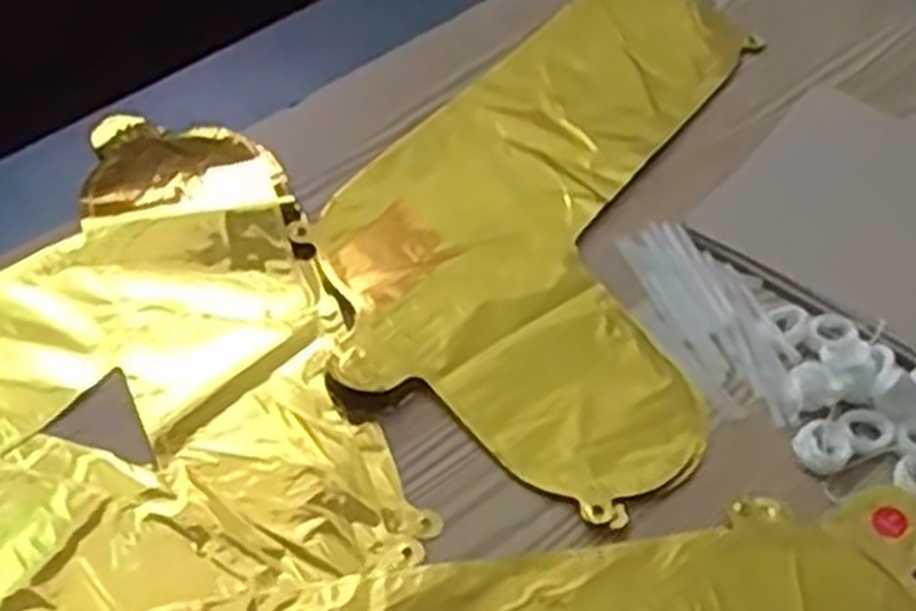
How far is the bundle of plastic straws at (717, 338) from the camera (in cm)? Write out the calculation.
Edge pixels: (637, 234), (789, 422)
Real size ≈ 12.7 cm
Size in the image = sqrt((789 - 637)^2 + (422 - 234)^2) = 242 px
Focal length ≈ 1040 px
Distance from the camera = focal length * real size / size in the image = 1040 * 12.7 / 242 = 54.6 cm
